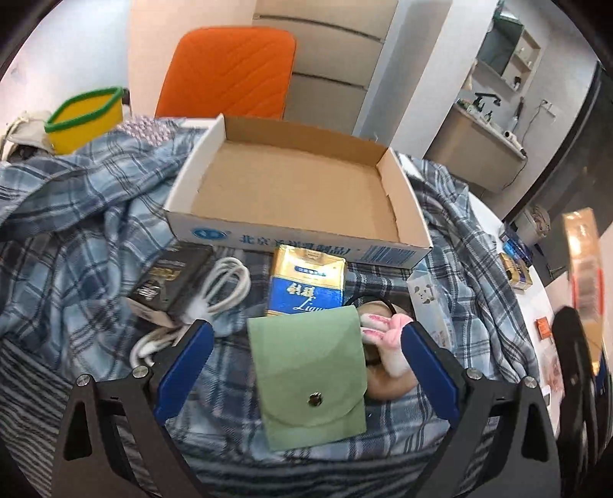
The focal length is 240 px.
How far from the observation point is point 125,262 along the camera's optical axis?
0.507 feet

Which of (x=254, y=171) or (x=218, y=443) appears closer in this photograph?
(x=218, y=443)

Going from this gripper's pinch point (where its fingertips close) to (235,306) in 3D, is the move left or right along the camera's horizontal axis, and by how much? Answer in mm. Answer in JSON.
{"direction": "left", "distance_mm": 51}

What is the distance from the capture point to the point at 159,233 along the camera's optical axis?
0.192 metres

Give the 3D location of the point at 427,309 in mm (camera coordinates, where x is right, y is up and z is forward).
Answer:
(96, -42, 165)

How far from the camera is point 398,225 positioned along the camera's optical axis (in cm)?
25.9

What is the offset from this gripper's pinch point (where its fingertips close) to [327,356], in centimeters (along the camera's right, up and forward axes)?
(1.4, -2.8, 0.6)

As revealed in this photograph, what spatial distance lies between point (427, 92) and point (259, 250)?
1172mm

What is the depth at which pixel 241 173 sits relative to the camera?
0.253 meters

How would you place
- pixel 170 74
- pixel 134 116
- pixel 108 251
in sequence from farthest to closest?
pixel 170 74, pixel 134 116, pixel 108 251

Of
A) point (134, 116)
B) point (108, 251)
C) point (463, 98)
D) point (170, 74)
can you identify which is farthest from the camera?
point (463, 98)

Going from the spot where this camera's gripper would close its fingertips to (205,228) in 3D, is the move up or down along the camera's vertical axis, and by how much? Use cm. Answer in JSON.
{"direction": "up", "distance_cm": 5.6}

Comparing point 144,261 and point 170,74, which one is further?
point 170,74

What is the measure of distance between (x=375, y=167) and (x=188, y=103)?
515mm

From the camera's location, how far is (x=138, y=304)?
121 mm

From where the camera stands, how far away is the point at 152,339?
0.428ft

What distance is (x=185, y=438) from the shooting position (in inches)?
3.98

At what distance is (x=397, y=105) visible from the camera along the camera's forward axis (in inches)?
38.82

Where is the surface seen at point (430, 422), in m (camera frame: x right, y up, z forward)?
(0.106, -0.142, 0.141)

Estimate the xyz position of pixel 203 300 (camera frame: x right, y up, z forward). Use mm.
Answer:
(-69, -31, 147)

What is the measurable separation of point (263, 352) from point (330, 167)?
0.247 meters

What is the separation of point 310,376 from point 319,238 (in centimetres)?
10.4

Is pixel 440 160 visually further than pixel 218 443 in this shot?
Yes

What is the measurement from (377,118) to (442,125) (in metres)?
0.403

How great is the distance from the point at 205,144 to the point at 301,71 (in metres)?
0.786

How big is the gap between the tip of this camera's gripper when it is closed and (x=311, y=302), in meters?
0.032

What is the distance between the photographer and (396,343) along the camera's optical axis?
13.7cm
